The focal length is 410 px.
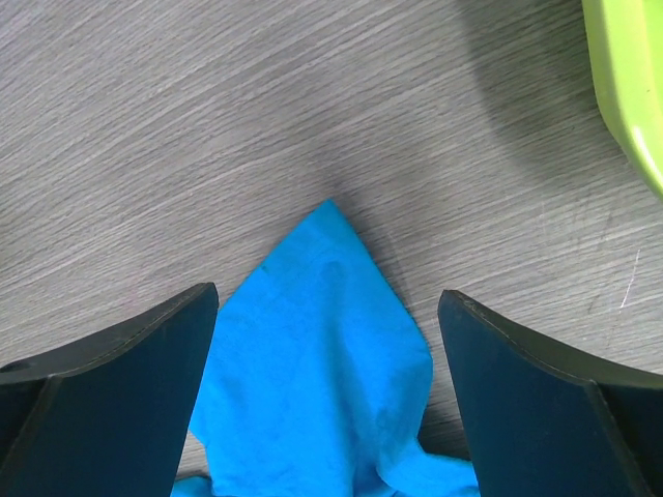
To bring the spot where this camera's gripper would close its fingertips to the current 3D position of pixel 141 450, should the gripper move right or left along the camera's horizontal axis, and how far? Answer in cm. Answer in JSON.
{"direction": "left", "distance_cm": 4.1}

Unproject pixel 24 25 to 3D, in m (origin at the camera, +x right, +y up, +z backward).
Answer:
(-0.174, 0.126, -0.227)

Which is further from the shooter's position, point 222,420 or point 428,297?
point 222,420

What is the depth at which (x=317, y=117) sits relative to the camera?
19.9cm

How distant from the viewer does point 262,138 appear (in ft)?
0.681

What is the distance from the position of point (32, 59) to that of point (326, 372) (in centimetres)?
24.4

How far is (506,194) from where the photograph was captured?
186 mm

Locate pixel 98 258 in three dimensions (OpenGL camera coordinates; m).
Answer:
(-0.143, -0.006, -0.246)

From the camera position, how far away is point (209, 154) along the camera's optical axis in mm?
216

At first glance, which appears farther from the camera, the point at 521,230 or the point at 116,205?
the point at 116,205

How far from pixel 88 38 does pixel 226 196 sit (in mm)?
115

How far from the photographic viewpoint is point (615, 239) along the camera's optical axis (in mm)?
179

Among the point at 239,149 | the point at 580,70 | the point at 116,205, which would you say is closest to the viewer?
the point at 580,70

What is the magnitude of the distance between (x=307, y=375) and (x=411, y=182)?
4.61 inches

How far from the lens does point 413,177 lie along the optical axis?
194 millimetres

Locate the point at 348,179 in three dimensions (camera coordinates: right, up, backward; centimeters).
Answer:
(0.8, 3.4, -20.1)

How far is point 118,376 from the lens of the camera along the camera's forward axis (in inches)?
3.23

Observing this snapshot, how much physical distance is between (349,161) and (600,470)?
0.526 feet

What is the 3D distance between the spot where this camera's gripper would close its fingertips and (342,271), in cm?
5.7

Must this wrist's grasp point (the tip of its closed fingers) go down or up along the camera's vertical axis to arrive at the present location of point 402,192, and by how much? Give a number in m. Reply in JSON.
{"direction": "up", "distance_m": 0.045}

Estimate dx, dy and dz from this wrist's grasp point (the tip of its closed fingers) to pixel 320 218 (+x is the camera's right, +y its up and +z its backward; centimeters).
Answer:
(-0.3, 3.2, -5.4)

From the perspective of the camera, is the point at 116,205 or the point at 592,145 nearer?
the point at 592,145

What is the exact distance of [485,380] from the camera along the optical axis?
10.4cm

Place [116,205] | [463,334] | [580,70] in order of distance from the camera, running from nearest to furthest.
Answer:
[463,334] → [580,70] → [116,205]

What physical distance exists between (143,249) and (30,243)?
0.277 feet

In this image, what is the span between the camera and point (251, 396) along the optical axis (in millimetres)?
233

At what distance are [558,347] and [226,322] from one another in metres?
0.178
